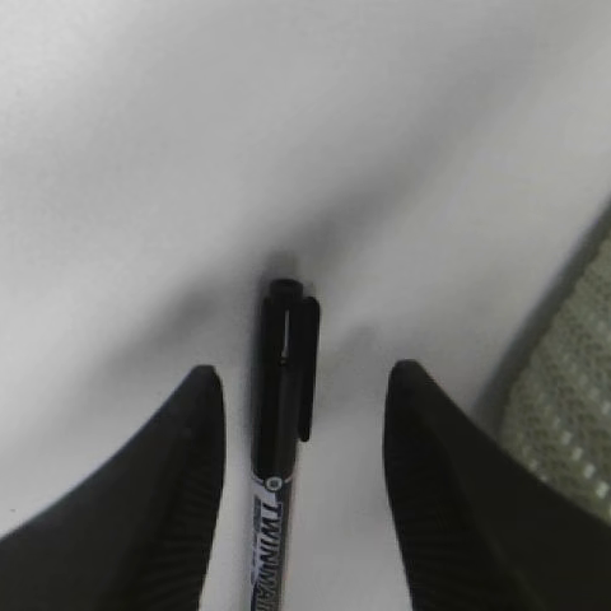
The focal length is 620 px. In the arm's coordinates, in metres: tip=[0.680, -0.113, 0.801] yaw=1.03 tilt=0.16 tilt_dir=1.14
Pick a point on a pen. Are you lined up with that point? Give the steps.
Pen: pixel (289, 317)
Where the gripper would land: (294, 361)
Offset right in the picture ≈ -0.001 m
Offset up in the picture ≈ 0.010 m
Picture right, in the arm's axes = (cos(yaw), sin(yaw)) = (cos(1.03), sin(1.03)) = (0.515, 0.857)
Picture up, in the arm's axes = (-sin(yaw), cos(yaw)) = (-0.857, 0.515)
Move = offset right × picture right + offset up × picture up = -0.001 × (0.515, 0.857) + 0.010 × (-0.857, 0.515) = (-0.009, 0.004) m
Target = tip + move = (0.680, -0.113) + (-0.009, 0.004) = (0.671, -0.109) m
Length of the move = √((-0.009)² + 0.004²) = 0.010 m
Lined up (within 0.02 m)? 0.010 < 0.02, so yes
